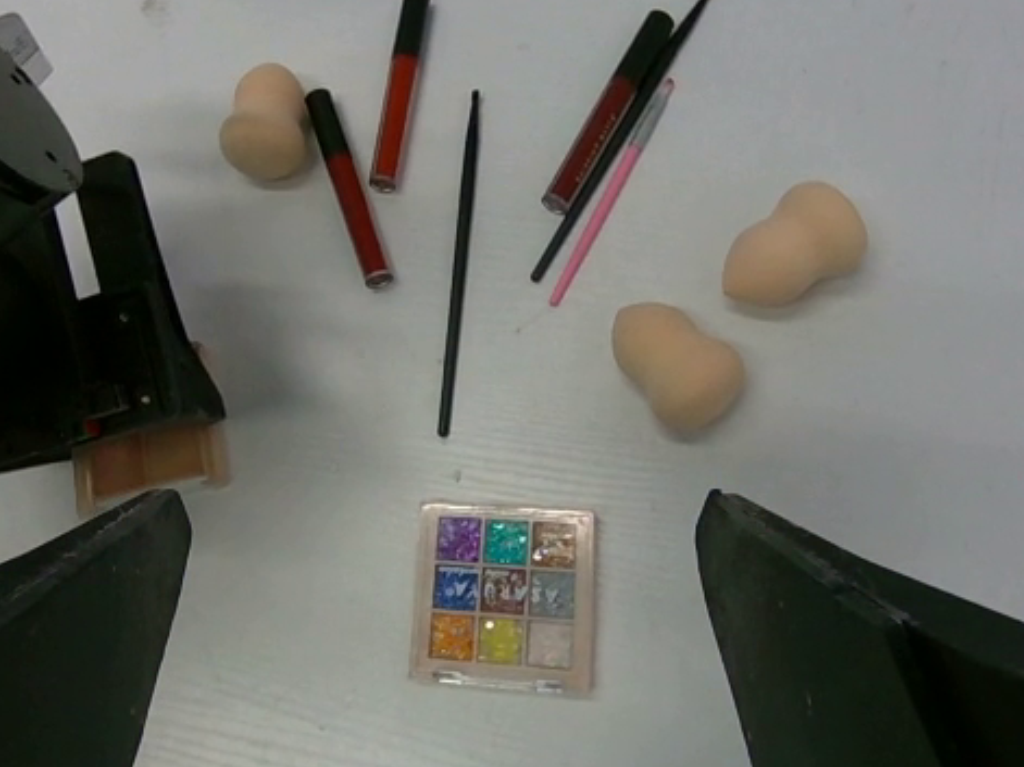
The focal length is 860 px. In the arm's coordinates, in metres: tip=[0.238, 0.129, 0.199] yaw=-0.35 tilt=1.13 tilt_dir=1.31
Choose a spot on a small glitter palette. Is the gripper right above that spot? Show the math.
Small glitter palette: at (503, 605)
Where the gripper would land: (536, 572)
Error right in the picture: about -0.014 m
Error up in the picture: about -0.012 m
Picture right, in the arm's axes = (cos(yaw), sin(yaw)) = (cos(-0.35), sin(-0.35)) = (0.939, -0.343)
Picture up, in the arm's axes = (-sin(yaw), cos(yaw)) = (0.343, 0.939)
Move = error right * picture right + error up * picture up = -0.014 * (0.939, -0.343) + (-0.012) * (0.343, 0.939) = (-0.017, -0.006) m
Target = tip + move = (0.238, 0.129) + (-0.017, -0.006) = (0.221, 0.123) m
Distance to move = sqrt((-0.017)^2 + (-0.006)^2) = 0.018 m
Lined up (within 0.02 m)? 0.018 < 0.02, so yes
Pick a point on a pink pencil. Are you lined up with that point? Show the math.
Pink pencil: at (648, 120)
Where the gripper would land: (536, 572)
Error right in the picture: about 0.056 m
Error up in the picture: about 0.195 m
Picture right, in the arm's axes = (cos(yaw), sin(yaw)) = (cos(-0.35), sin(-0.35)) = (0.939, -0.343)
Picture up, in the arm's axes = (-sin(yaw), cos(yaw)) = (0.343, 0.939)
Move = error right * picture right + error up * picture up = 0.056 * (0.939, -0.343) + 0.195 * (0.343, 0.939) = (0.119, 0.164) m
Target = tip + move = (0.238, 0.129) + (0.119, 0.164) = (0.357, 0.293) m
Distance to move = sqrt(0.119^2 + 0.164^2) = 0.203 m
Lined up (within 0.02 m)? 0.203 >= 0.02, so no
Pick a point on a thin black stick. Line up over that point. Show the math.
Thin black stick: at (470, 144)
Where the gripper would land: (536, 572)
Error right in the picture: about -0.024 m
Error up in the picture: about 0.191 m
Picture right, in the arm's axes = (cos(yaw), sin(yaw)) = (cos(-0.35), sin(-0.35)) = (0.939, -0.343)
Picture up, in the arm's axes = (-sin(yaw), cos(yaw)) = (0.343, 0.939)
Move = error right * picture right + error up * picture up = -0.024 * (0.939, -0.343) + 0.191 * (0.343, 0.939) = (0.043, 0.188) m
Target = tip + move = (0.238, 0.129) + (0.043, 0.188) = (0.281, 0.317) m
Distance to move = sqrt(0.043^2 + 0.188^2) = 0.193 m
Lined up to begin with (within 0.02 m)? 0.193 >= 0.02, so no
